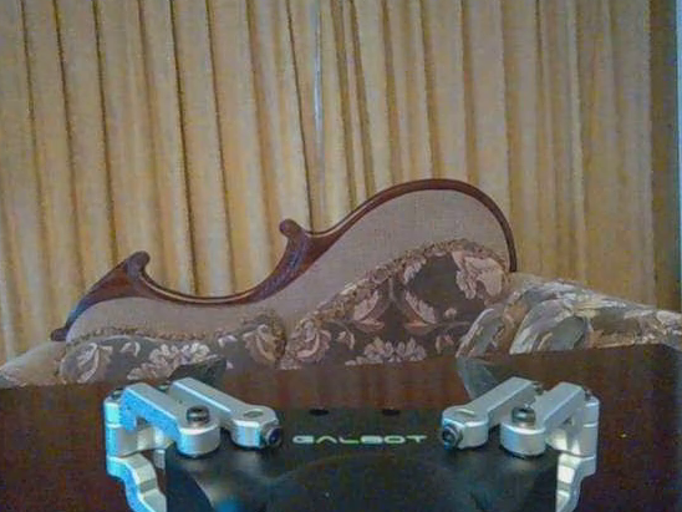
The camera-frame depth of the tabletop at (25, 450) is 0.435m.
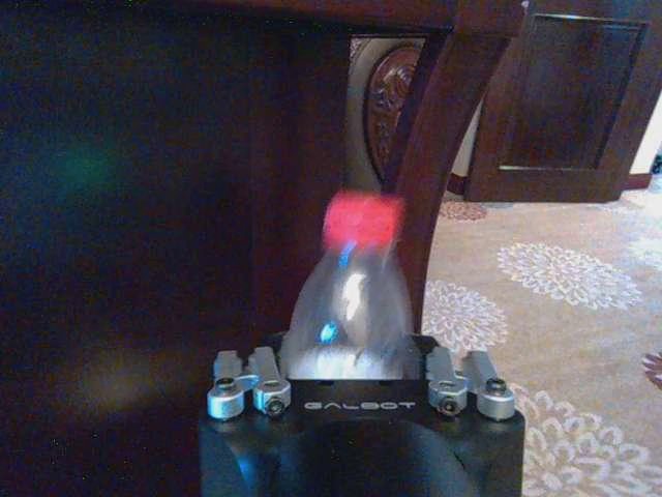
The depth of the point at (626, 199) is 2.129m.
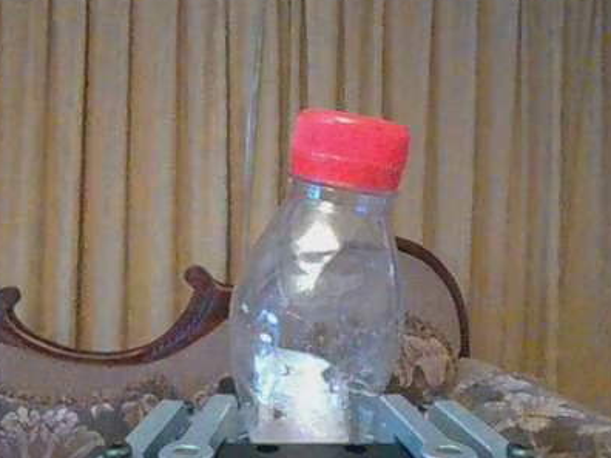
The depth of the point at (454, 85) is 2.427m.
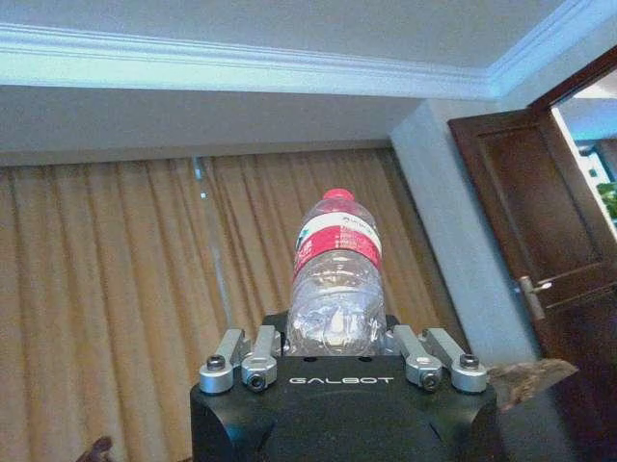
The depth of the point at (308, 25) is 1.911m.
